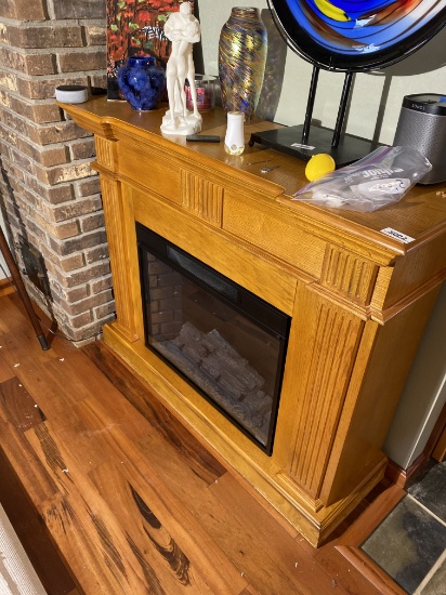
farther from camera: the electric fireplace insert or the iridescent glass vase at (x=243, y=61)?
Answer: the electric fireplace insert
Determine the physical width of the blue glass vase at (x=142, y=82). Roughly is fine.
Answer: around 12 centimetres
How long is the electric fireplace insert, as best you can tell? Roughly is fine.
Answer: around 68 centimetres
What width must the gripper clear to close on the small bottle? Roughly is fine.
Answer: around 3 centimetres
